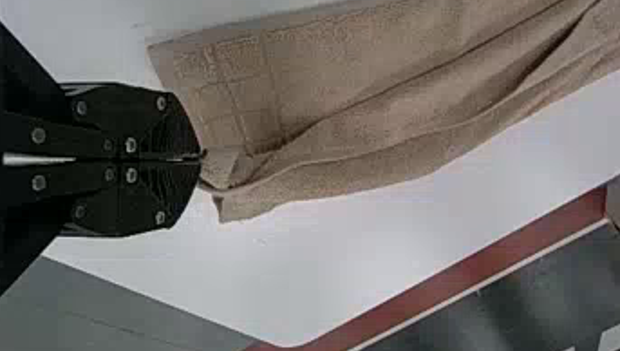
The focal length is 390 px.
Nearer to camera: the surface at x=282, y=306, or the surface at x=588, y=239? Return JSON.
Answer: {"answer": "surface at x=282, y=306"}
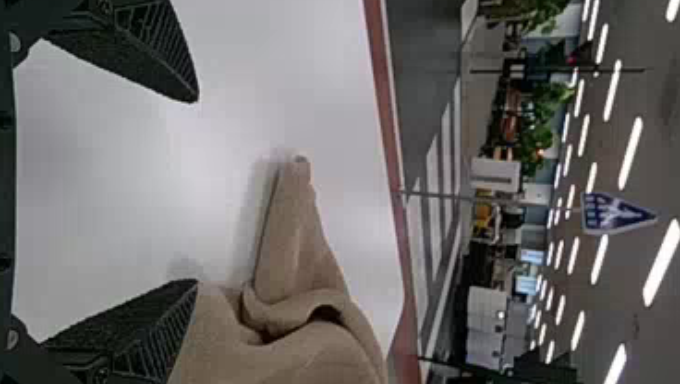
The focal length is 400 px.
Nearer to camera: the surface at x=84, y=191, or the surface at x=424, y=316? Return JSON.
Answer: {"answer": "surface at x=84, y=191"}
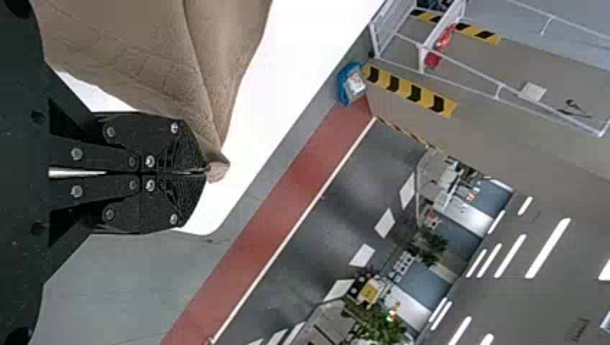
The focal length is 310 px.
Nearer to camera: the surface at x=458, y=293, or the surface at x=494, y=167? Return JSON.
Answer: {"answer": "surface at x=494, y=167"}
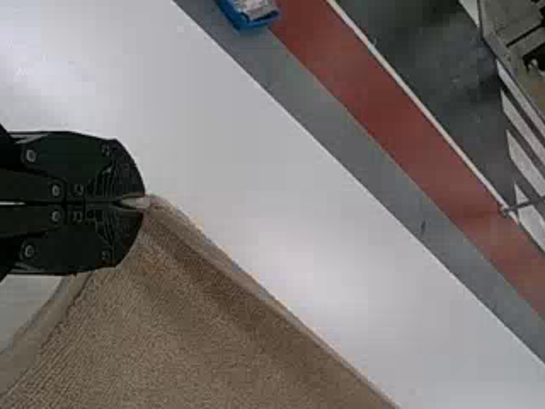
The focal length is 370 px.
Nearer to camera: the surface at x=419, y=218, or the surface at x=339, y=171? Return JSON.
Answer: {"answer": "surface at x=339, y=171"}
